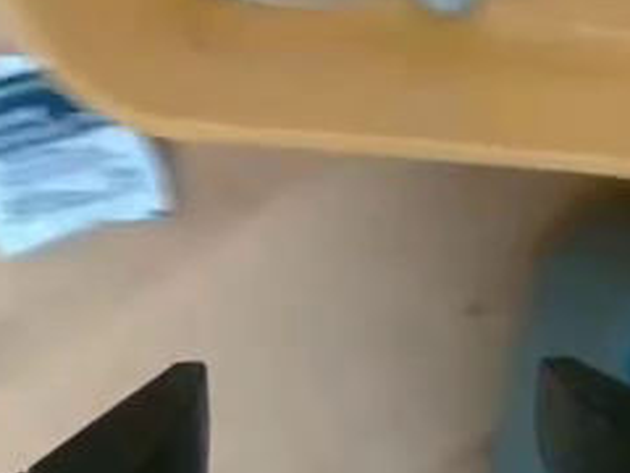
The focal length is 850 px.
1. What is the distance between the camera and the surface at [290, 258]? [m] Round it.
It's roughly 0.21 metres from the lens.
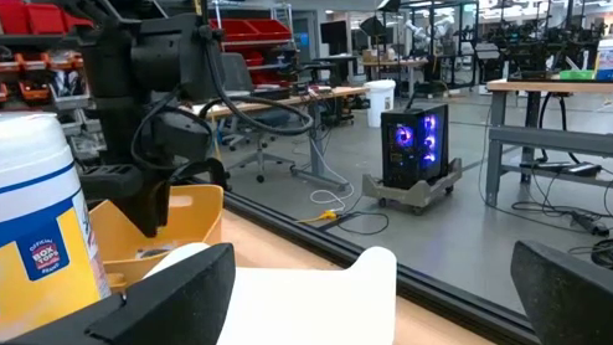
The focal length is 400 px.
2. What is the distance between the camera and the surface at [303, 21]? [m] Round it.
It's roughly 4.80 metres from the lens.
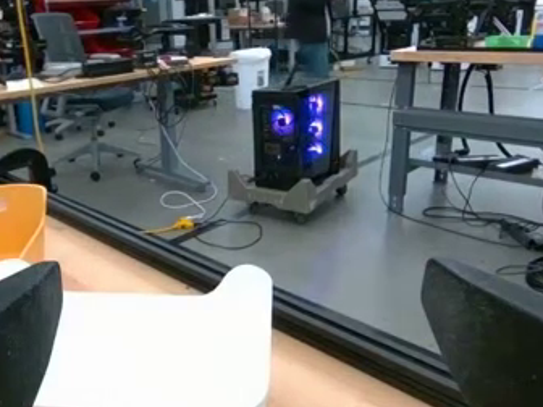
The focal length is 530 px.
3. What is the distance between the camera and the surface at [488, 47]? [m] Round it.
It's roughly 2.05 metres from the lens.
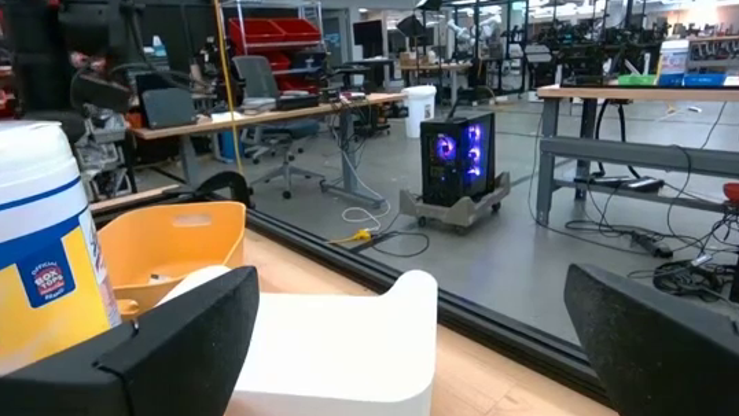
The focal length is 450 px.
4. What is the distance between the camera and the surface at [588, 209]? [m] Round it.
It's roughly 2.91 metres from the lens.
